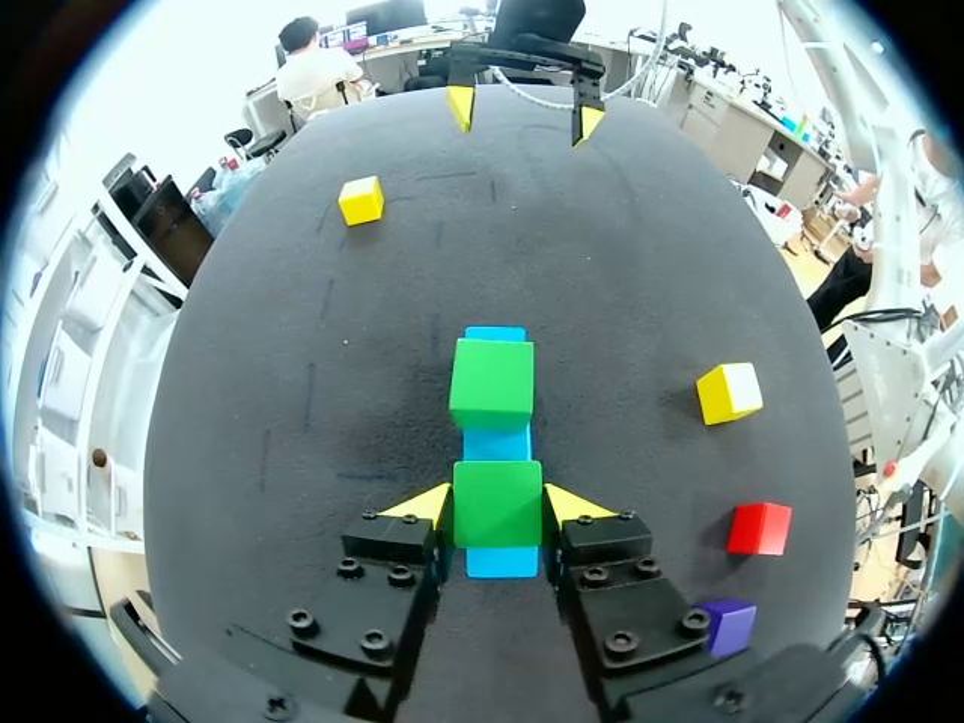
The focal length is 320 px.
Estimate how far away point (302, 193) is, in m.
0.270
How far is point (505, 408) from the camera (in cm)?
11.3
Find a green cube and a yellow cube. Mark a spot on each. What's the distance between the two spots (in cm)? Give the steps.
Green cube: pixel (493, 372), depth: about 11.9 cm
Yellow cube: pixel (728, 390), depth: about 14.7 cm
Offset across the image: about 13.5 cm
Depth offset = 14.7 - 11.9 = 2.8 cm
Distance = sqrt(offset across the image^2 + depth offset^2) = sqrt(13.5^2 + 2.8^2) = 13.8 cm
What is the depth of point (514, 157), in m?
0.283
